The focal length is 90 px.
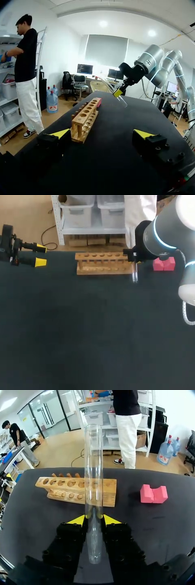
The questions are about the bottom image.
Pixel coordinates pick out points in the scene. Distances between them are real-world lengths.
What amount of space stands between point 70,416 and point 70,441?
1.390 metres

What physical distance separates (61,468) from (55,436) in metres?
3.579

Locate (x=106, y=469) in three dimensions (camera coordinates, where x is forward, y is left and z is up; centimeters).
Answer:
(32.1, -3.3, 6.9)

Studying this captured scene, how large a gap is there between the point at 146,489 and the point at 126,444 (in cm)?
79.1

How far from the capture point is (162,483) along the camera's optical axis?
0.826 feet

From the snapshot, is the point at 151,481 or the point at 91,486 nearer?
the point at 91,486

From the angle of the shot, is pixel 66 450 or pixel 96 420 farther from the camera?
pixel 66 450

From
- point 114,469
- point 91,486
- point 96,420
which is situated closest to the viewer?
point 91,486

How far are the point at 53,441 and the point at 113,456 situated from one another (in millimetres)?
2397

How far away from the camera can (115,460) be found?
4.621 ft

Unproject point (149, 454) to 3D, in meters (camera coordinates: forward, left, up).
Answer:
(1.396, -1.034, 0.643)

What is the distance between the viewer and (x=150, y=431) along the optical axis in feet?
3.171

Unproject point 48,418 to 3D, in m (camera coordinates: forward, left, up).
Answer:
(2.326, 2.096, 2.965)

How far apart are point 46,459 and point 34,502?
2088 millimetres

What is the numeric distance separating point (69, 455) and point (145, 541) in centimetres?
199.0

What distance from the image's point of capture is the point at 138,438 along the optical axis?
1.123 metres

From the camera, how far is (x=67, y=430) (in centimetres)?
282.3

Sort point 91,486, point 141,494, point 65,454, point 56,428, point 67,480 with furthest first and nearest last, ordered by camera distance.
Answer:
point 56,428 → point 65,454 → point 141,494 → point 67,480 → point 91,486

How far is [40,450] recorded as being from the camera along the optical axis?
2349 mm

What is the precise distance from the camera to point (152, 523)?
7.49 inches

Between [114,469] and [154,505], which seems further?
[114,469]

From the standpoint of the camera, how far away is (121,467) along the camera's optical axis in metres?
1.339

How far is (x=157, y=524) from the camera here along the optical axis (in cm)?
18.6
